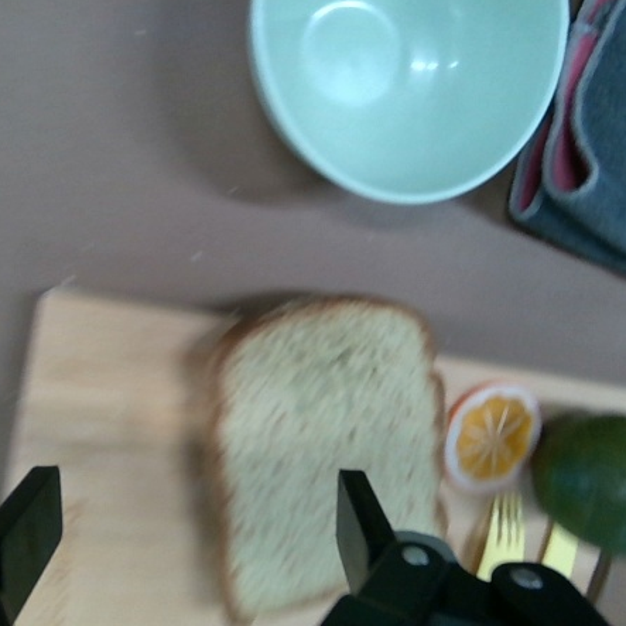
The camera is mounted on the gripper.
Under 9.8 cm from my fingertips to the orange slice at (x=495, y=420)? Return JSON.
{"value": false}

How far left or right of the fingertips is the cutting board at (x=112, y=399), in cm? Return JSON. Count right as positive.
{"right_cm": -4.2}

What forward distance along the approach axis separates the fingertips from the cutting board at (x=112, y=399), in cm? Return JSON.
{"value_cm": 6.7}

